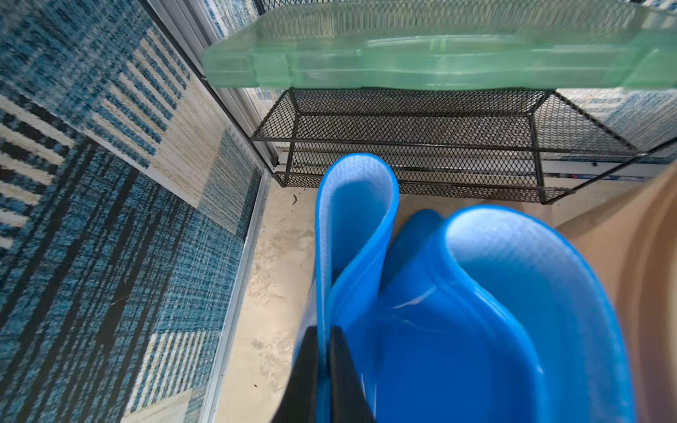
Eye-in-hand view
What's the distance from my viewpoint to the point at column 606, row 362? In mm, please.
Answer:
approx. 68 mm
What's the distance from my viewpoint to the green plastic case at column 440, row 54? In mm, please.
Answer:
approx. 112 mm
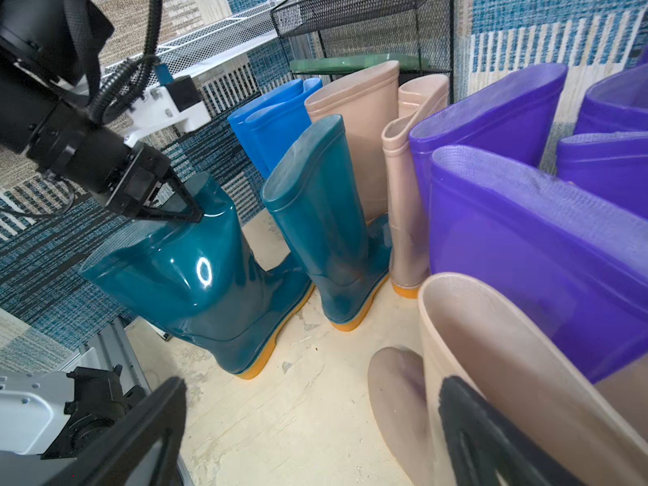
What's the distance from my viewpoint to the point at column 544, row 316? In mm, please.
Answer:
approx. 189 mm
What's the distance from my viewpoint to the point at column 483, row 457? In mm, please.
Answer:
approx. 79 mm
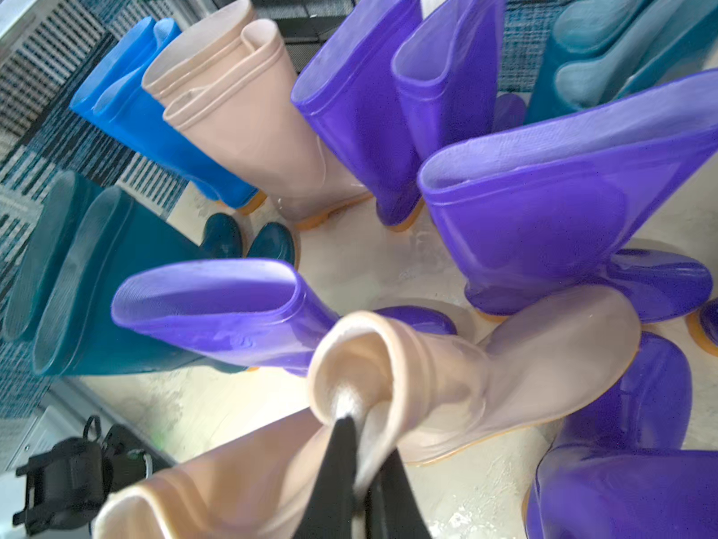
What's the distance from my viewpoint to the point at column 527, row 254? In mm, please.
Answer:
approx. 262 mm
What's the distance from my viewpoint to the point at column 296, row 390? In mm, please.
Answer:
approx. 458 mm
